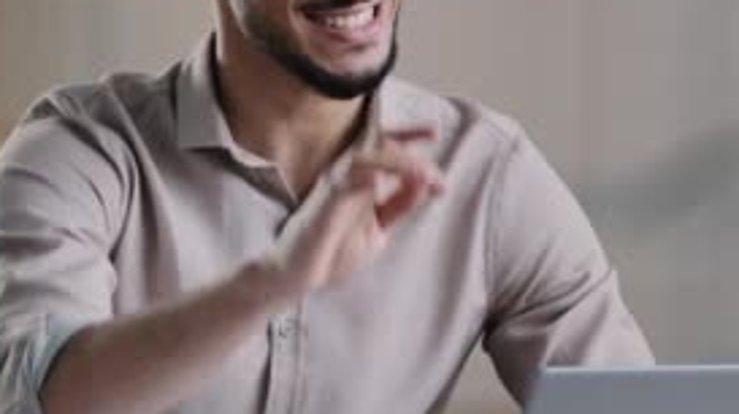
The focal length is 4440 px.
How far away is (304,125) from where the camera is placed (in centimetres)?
419

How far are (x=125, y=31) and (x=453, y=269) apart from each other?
8.61 ft

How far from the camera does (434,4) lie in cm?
686

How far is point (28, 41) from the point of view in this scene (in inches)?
268

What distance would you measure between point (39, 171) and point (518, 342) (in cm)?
51

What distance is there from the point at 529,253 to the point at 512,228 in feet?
0.09

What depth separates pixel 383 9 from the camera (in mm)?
4144

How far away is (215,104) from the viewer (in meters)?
4.19

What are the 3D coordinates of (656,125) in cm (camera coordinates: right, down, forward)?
(45, -13, 696)

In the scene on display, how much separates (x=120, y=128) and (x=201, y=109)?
3.2 inches

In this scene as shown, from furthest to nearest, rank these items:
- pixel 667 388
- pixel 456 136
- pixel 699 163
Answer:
pixel 456 136 → pixel 667 388 → pixel 699 163

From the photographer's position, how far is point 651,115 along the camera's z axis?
22.8 ft

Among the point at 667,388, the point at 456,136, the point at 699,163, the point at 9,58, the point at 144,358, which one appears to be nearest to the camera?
the point at 699,163

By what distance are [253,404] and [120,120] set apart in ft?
1.04

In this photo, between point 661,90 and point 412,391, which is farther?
point 661,90

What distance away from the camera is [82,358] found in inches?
146

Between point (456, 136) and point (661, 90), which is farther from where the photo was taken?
point (661, 90)

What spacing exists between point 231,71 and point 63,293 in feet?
1.39

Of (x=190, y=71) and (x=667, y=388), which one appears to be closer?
(x=667, y=388)

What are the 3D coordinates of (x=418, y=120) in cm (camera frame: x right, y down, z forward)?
(5, -8, 429)

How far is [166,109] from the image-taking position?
13.8 ft

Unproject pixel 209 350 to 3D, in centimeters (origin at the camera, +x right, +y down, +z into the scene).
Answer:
(-13, 12, 363)

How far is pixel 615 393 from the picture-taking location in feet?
9.82
